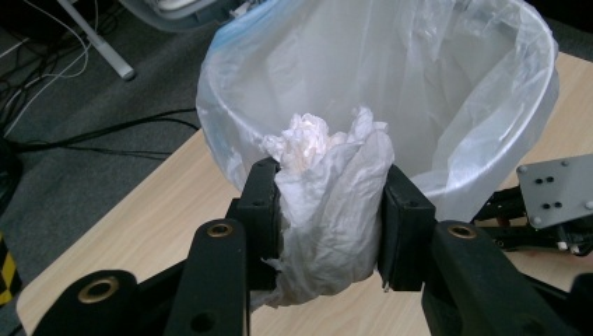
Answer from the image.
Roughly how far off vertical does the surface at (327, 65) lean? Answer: 20°
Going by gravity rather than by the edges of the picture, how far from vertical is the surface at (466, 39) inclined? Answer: 11°
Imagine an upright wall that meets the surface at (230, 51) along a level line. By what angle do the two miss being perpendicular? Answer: 41°
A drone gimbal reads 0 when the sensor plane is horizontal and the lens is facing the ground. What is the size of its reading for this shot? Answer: 30°
